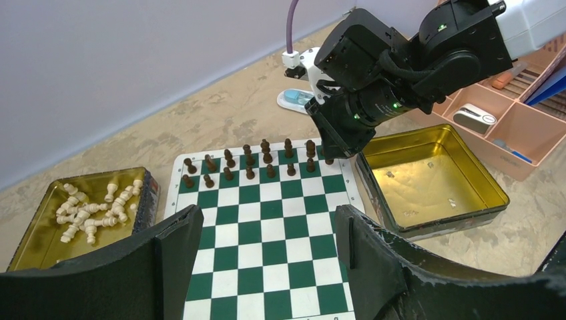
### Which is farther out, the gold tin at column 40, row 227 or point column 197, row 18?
Point column 197, row 18

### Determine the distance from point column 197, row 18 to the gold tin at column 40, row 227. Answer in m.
0.502 m

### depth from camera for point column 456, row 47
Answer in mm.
248 mm

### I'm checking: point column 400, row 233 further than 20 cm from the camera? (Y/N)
Y

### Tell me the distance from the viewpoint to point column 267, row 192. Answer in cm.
50.0 cm

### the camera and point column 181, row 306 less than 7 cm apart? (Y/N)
N

